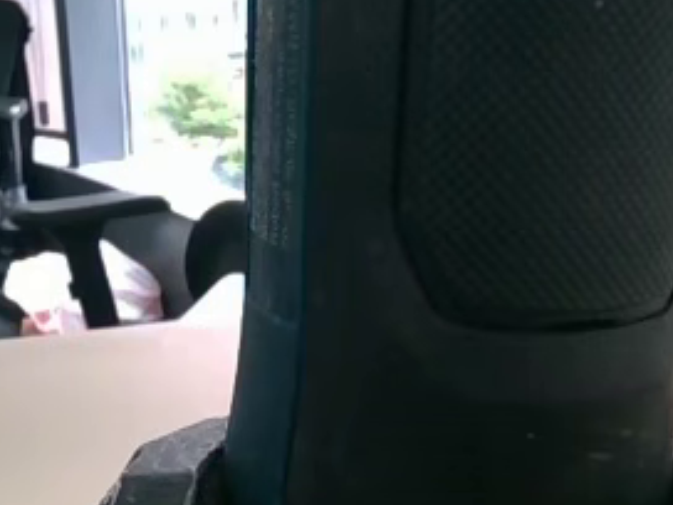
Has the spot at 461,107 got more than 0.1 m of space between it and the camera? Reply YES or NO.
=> NO
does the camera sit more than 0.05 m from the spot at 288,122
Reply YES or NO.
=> YES
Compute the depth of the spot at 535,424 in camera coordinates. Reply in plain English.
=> About 0.068 m.
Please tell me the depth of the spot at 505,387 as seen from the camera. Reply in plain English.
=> Close to 0.068 m.
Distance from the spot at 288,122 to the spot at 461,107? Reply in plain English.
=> Around 0.012 m, point to point.
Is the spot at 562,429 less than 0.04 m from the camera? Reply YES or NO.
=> NO
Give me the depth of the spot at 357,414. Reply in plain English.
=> Looks like 0.069 m.
